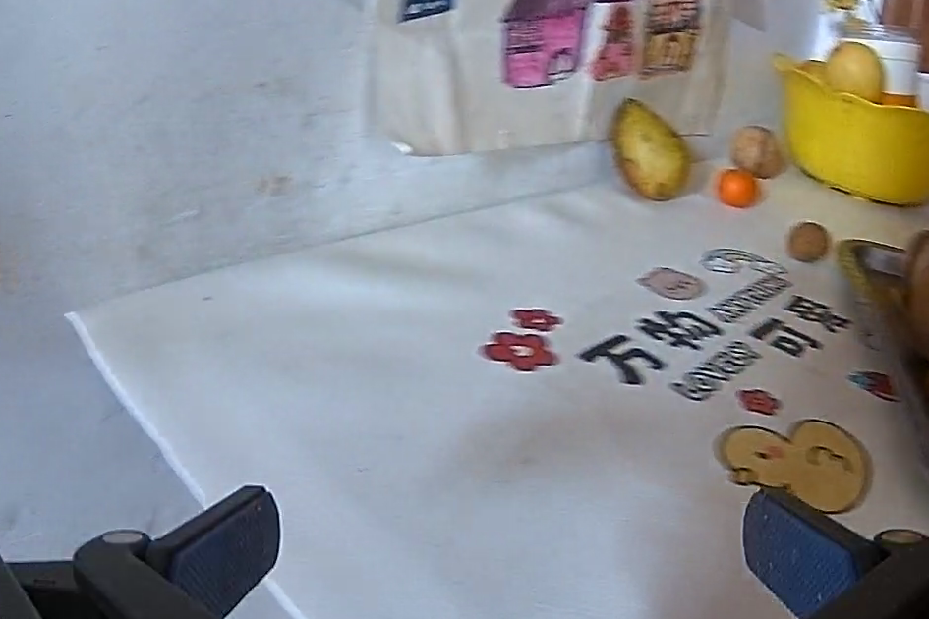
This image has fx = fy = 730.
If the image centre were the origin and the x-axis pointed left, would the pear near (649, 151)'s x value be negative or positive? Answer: negative
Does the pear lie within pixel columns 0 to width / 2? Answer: no
